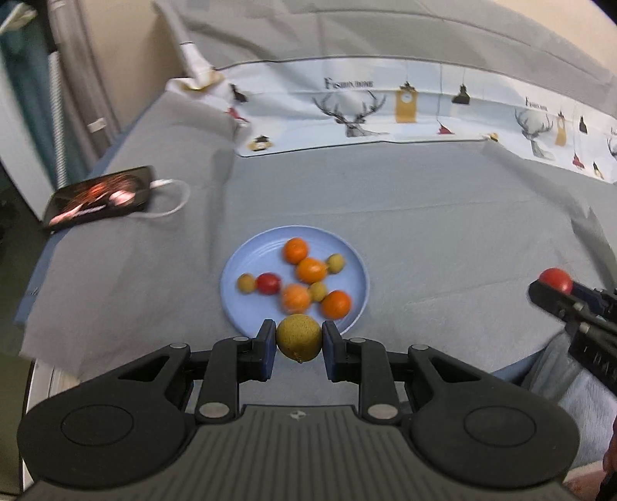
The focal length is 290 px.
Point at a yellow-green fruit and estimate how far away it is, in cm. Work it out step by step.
Position in the image: (299, 333)
Edges: (299, 313), (299, 362)
Apparent span = 362 - 313 = 49 px
Real span: about 2.4 cm
Distance from the camera = focal length * real span / apparent span = 290 * 2.4 / 49 = 14.2 cm
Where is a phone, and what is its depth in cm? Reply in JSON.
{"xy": [118, 194], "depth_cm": 29.1}
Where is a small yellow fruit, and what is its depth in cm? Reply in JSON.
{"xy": [318, 289], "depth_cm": 38.0}
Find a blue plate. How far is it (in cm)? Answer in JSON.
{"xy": [258, 256], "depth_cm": 42.9}
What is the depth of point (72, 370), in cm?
18.4
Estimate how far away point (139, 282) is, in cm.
26.9
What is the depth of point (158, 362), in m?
0.084
